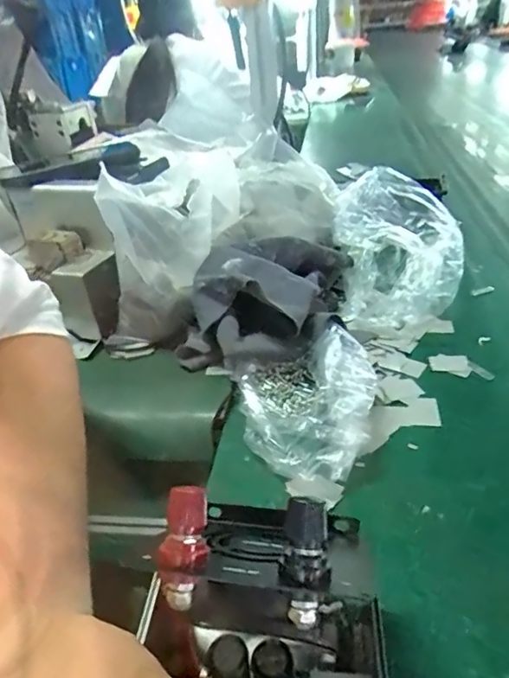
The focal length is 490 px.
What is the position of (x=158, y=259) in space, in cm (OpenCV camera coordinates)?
(-9.0, -7.5, 45.8)

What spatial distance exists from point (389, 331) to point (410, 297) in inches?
1.75

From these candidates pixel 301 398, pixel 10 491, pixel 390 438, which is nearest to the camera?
pixel 10 491

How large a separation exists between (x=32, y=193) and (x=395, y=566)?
48.7 centimetres

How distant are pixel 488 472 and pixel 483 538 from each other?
0.181 ft

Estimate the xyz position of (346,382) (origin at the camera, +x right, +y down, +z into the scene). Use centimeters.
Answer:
(6.9, 3.3, 36.3)

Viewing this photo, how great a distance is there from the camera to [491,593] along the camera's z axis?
26.5 cm

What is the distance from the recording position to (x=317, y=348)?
421mm

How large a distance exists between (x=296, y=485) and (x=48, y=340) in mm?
191

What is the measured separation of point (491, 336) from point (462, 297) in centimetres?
7.1

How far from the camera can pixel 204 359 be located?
1.464ft

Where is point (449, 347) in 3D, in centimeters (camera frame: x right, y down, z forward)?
(18.5, 0.8, 46.1)

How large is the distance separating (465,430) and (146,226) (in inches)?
12.53

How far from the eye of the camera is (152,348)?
484 mm

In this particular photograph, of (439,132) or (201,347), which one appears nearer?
(201,347)

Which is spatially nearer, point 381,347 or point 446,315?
point 381,347

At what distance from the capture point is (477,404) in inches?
15.36

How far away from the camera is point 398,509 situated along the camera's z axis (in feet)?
1.04

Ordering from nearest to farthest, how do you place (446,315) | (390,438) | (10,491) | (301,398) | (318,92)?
(10,491)
(390,438)
(301,398)
(446,315)
(318,92)

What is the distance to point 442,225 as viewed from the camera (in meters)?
0.57

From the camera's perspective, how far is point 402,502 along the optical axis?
0.32m

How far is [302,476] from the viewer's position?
12.93 inches
